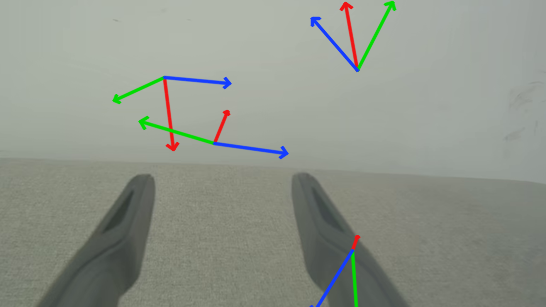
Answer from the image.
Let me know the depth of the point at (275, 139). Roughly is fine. It's roughly 70 cm from the lens.
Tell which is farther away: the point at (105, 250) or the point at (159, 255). I think the point at (159, 255).
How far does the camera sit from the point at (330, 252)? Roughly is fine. Roughly 8 cm.
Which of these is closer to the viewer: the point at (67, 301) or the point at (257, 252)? Looks like the point at (67, 301).
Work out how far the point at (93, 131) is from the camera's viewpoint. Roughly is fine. The depth is 61 cm.
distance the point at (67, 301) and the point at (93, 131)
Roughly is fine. 63 cm
